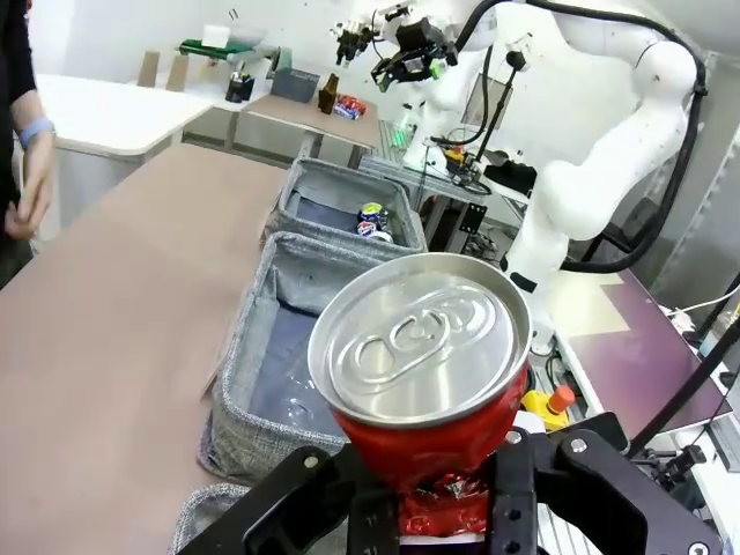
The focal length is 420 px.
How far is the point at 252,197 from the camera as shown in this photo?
0.750m

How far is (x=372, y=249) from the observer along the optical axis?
0.580 meters

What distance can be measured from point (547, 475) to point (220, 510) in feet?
0.750

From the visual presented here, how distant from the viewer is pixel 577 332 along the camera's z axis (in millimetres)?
898

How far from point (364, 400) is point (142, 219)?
61.7cm

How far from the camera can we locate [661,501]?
0.069 metres

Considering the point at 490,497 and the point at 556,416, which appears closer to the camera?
the point at 490,497

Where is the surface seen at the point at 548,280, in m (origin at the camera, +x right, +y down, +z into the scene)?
(0.359, -0.008, 0.800)

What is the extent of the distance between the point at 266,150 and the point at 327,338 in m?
3.378

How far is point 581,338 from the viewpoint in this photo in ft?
2.893

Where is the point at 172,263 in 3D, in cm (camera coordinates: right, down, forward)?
(-26.7, -2.9, 52.2)

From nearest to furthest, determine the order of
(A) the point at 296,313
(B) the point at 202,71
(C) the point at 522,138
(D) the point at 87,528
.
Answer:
(D) the point at 87,528, (A) the point at 296,313, (B) the point at 202,71, (C) the point at 522,138

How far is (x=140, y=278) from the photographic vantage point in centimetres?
47.6

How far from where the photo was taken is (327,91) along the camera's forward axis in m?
1.879

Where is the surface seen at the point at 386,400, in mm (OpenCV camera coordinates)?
(3, 23, 81)

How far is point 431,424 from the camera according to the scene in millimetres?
76

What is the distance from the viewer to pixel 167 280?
493 mm

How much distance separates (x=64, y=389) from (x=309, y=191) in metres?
0.592

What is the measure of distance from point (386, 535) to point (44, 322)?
0.461 meters

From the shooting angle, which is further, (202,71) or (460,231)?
(460,231)

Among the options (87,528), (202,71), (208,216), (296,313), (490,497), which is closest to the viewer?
(490,497)

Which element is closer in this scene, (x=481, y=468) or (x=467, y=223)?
(x=481, y=468)

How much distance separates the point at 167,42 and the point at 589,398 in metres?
2.885
